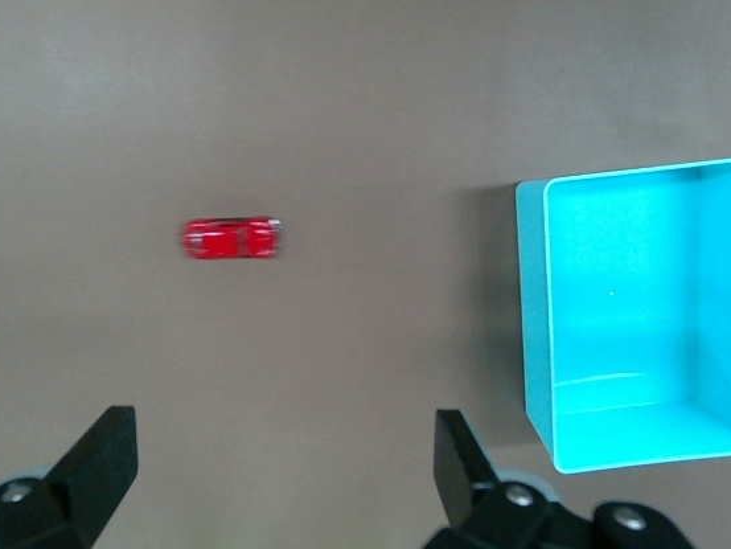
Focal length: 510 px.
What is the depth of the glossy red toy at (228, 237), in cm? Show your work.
Actual span ≈ 11.4 cm
Edge pixels: (181, 239), (279, 236)
Span in pixels = √((279 - 181)² + (239 - 236)²) = 98 px
Depth = focal length · actual span / span in pixels = 510 · 11.4 / 98 = 59.3 cm
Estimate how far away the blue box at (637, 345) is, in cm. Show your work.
Actual span ≈ 32.9 cm
Edge pixels: (629, 170), (643, 463)
Span in pixels = √((643 - 629)² + (463 - 170)²) = 293 px
Depth = focal length · actual span / span in pixels = 510 · 32.9 / 293 = 57.3 cm
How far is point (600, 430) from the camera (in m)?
0.608
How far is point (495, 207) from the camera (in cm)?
60.6
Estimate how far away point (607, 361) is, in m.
0.638
